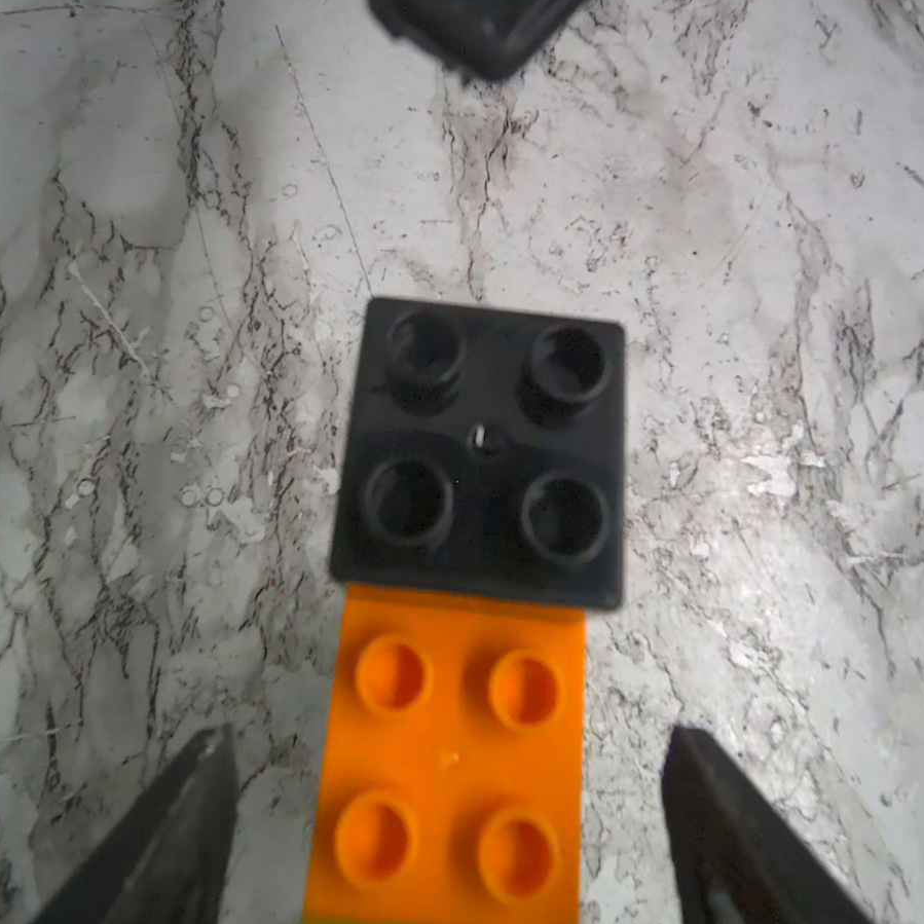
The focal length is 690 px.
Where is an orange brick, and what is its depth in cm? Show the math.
Pixel: (448, 814)
Opposite edges: (327, 750), (581, 776)
Size in the image = √((581 − 327)² + (776 − 750)²) = 255 px
Physical size ≈ 2.9 cm
Depth = focal length × physical size ÷ size in the image = 690 × 2.9 ÷ 255 = 7.8 cm
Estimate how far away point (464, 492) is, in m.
0.072
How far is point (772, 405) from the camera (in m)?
0.229
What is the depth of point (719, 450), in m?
0.223
